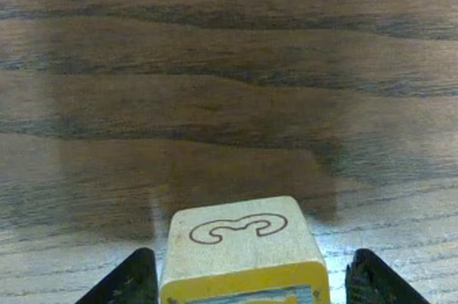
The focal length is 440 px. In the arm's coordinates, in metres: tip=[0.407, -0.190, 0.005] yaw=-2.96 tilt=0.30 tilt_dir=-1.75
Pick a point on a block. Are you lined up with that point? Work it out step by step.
Block: pixel (243, 293)
Going straight down, the gripper lands at: (244, 274)
Offset right in the image ≈ -0.002 m
Offset up in the image ≈ 0.006 m, ignoring height (the point only appears below the landing spot because of the viewpoint)
Image right, in the arm's axes = (cos(yaw), sin(yaw)) = (cos(-2.96), sin(-2.96)) = (-0.984, -0.181)
Image up, in the arm's axes = (-sin(yaw), cos(yaw)) = (0.181, -0.984)
Move = offset right × image right + offset up × image up = -0.002 × (-0.984, -0.181) + 0.006 × (0.181, -0.984) = (0.003, -0.006) m
Target = tip + move = (0.407, -0.190) + (0.003, -0.006) = (0.410, -0.196) m
Length of the move = √(0.003² + (-0.006)²) = 0.007 m
Lined up (within 0.02 m)? 0.007 < 0.02, so yes
